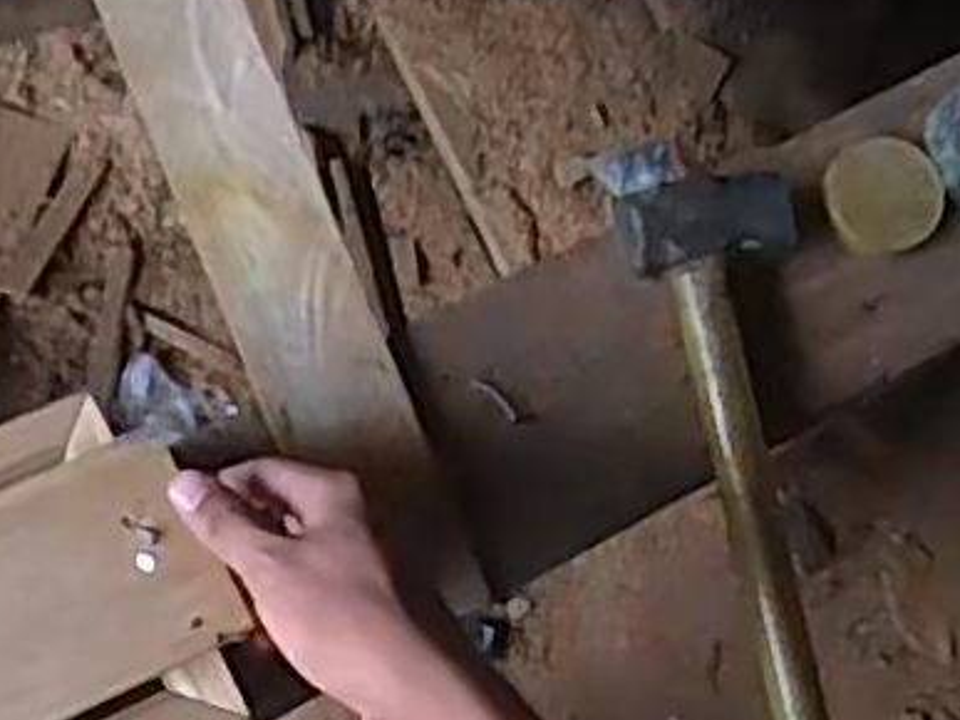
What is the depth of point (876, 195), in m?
0.755
